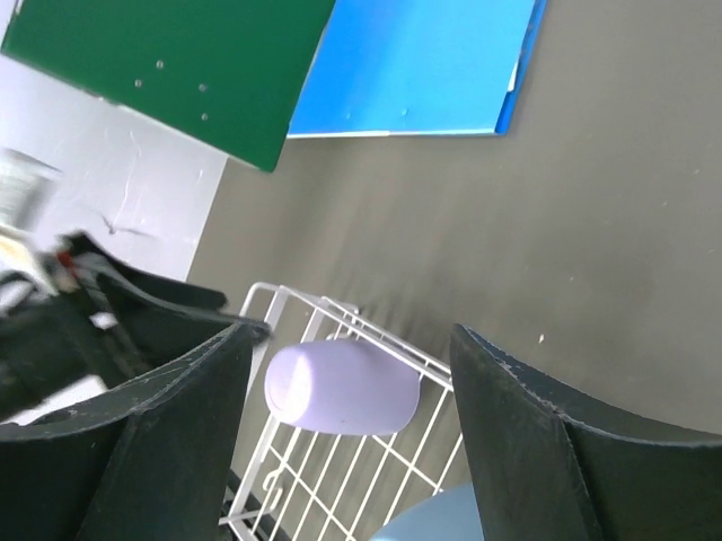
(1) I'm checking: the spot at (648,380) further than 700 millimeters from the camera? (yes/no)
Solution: No.
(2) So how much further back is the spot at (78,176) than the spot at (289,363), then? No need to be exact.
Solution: Approx. 358 millimeters.
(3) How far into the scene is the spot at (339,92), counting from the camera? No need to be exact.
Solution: Approx. 556 millimeters.
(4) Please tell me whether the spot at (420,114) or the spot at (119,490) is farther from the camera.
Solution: The spot at (420,114).
